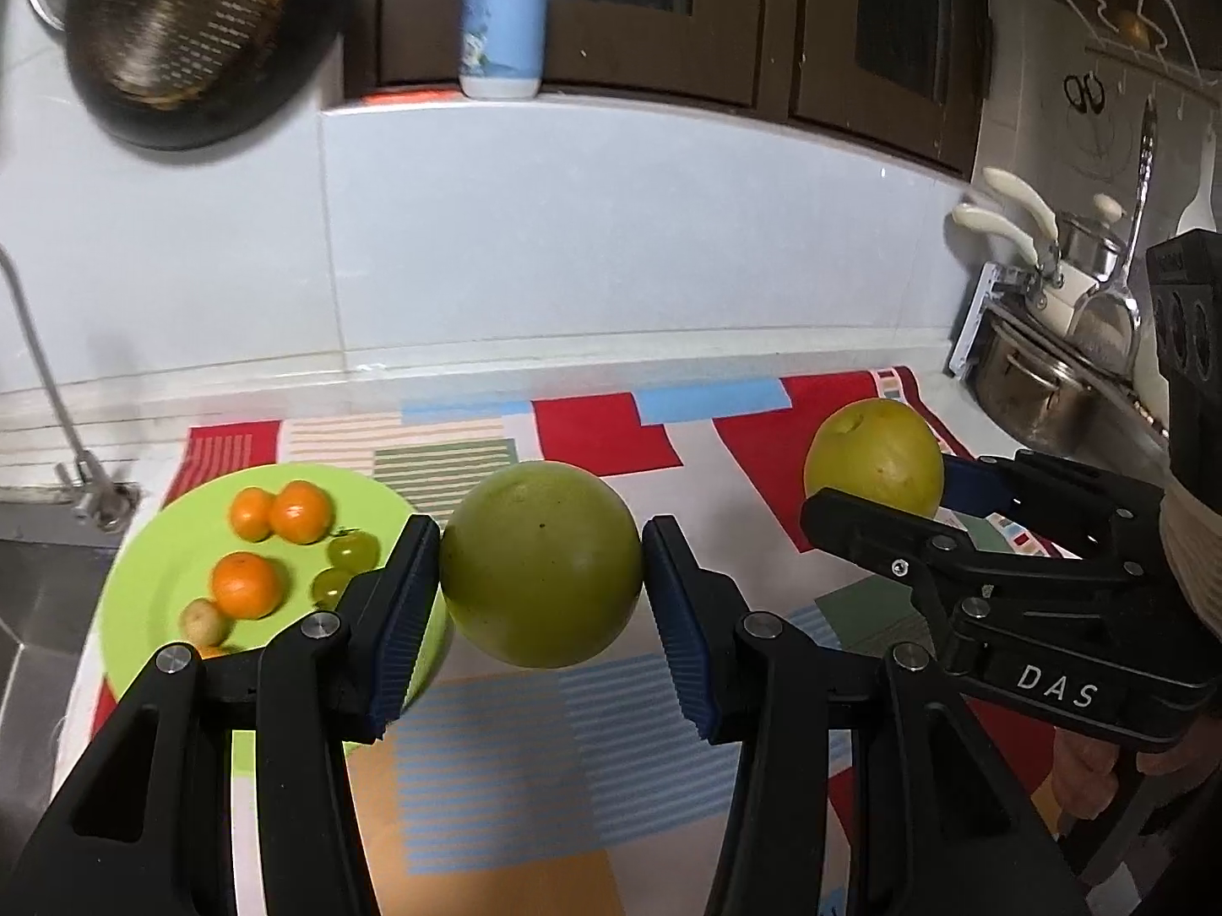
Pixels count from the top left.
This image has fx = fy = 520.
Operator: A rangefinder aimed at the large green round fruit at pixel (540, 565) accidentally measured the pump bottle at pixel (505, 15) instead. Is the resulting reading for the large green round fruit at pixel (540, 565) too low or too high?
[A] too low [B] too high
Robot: B
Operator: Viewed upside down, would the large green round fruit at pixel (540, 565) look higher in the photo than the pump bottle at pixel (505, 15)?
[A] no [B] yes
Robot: B
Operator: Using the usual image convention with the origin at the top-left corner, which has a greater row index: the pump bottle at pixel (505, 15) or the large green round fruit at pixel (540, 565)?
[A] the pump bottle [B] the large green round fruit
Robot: B
